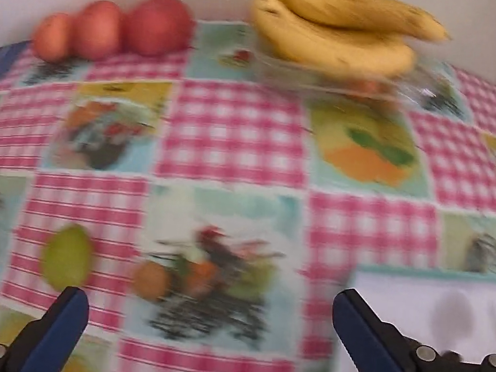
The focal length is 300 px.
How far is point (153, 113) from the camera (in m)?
0.267
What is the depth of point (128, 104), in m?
0.276
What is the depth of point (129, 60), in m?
0.319
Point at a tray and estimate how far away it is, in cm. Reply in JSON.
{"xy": [439, 278], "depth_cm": 16.3}
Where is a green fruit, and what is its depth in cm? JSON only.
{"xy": [67, 256], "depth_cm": 18.4}
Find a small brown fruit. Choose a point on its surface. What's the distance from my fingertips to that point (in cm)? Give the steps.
Where the fingertips would meet: pixel (207, 279), depth ~ 13.1 cm
Small brown fruit: pixel (150, 280), depth ~ 18.5 cm
Forward = object depth - fingertip depth = 18.5 - 13.1 = 5.4 cm
Right of the fingertips ~ -3.7 cm
Down from the fingertips ~ 1.6 cm
Straight-line distance = sqrt(forward**2 + right**2 + down**2) = sqrt(5.4**2 + (-3.7)**2 + 1.6**2) = 6.7 cm
